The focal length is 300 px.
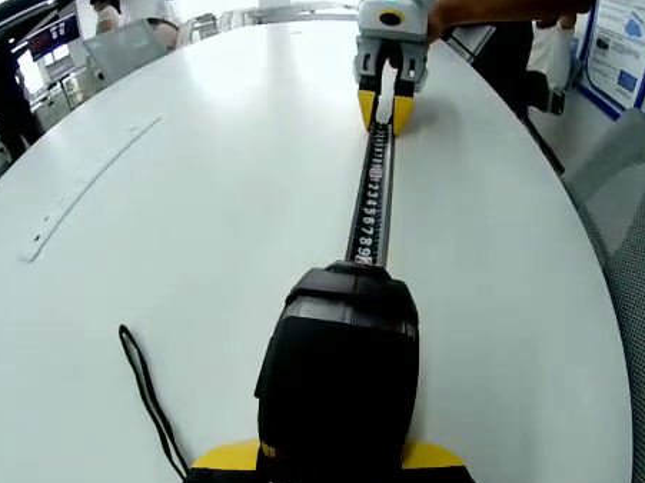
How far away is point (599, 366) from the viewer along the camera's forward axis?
0.14m

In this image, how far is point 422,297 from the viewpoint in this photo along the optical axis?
0.18 metres

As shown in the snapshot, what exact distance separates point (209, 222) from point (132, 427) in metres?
0.16

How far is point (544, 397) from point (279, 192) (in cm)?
25.1

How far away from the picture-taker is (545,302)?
0.18 metres

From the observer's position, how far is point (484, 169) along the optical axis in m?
0.29

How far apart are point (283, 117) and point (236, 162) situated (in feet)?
0.36

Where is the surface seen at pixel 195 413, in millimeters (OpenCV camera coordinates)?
(-71, 89, 135)

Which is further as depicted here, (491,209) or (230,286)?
(491,209)

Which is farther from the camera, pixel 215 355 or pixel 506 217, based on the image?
pixel 506 217

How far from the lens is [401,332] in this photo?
0.07 metres

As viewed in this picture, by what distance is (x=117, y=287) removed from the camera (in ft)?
0.64

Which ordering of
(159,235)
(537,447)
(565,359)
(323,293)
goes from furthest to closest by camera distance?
(159,235) > (565,359) > (537,447) > (323,293)

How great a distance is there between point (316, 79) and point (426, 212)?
37.6 centimetres

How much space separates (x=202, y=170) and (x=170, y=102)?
1.014ft

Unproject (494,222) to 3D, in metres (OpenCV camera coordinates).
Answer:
(0.145, -0.022, 0.231)

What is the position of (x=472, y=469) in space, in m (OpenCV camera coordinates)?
(0.077, 0.114, 0.108)

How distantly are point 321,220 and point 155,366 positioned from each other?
0.15 meters

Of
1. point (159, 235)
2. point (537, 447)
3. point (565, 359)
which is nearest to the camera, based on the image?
point (537, 447)

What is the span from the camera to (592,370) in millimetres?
135

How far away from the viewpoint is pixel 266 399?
0.07 m

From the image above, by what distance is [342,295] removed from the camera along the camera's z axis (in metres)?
0.08

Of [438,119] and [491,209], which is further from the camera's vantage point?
[438,119]
